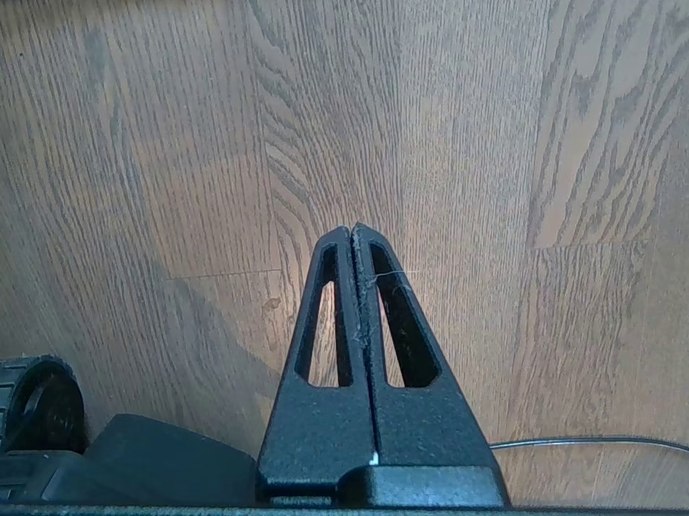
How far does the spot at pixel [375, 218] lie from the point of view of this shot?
Roughly 0.455 meters.

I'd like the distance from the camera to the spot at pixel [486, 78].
I'd say 0.408 meters.

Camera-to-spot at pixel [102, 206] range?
Around 0.436 meters.

